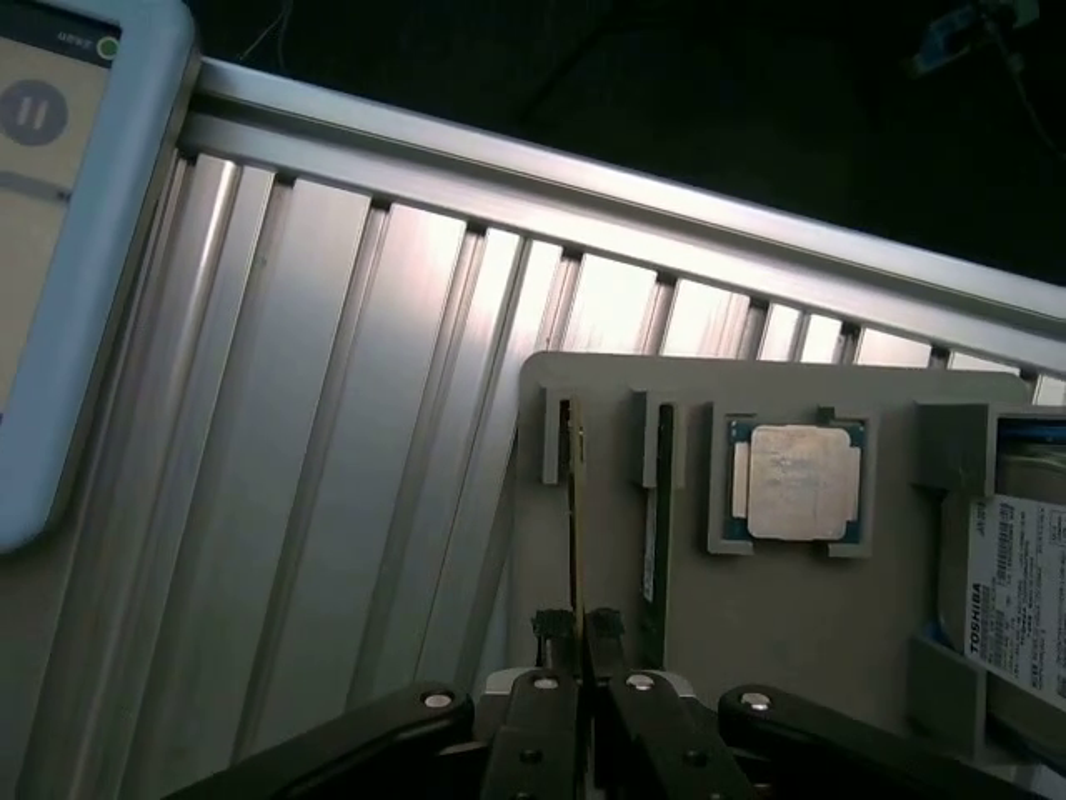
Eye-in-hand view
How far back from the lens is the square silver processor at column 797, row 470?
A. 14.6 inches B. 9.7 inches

B

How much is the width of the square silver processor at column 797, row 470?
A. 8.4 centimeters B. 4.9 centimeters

B

